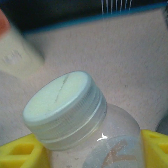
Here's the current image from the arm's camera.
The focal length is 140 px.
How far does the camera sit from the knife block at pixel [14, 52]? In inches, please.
approximately 15.7 in

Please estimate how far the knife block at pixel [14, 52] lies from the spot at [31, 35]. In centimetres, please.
approximately 21.8 cm

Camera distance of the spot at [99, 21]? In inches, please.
approximately 21.5 in

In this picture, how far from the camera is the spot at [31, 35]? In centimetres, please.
approximately 58.6 cm

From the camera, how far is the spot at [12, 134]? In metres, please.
approximately 0.481 m

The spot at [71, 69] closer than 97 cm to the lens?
yes

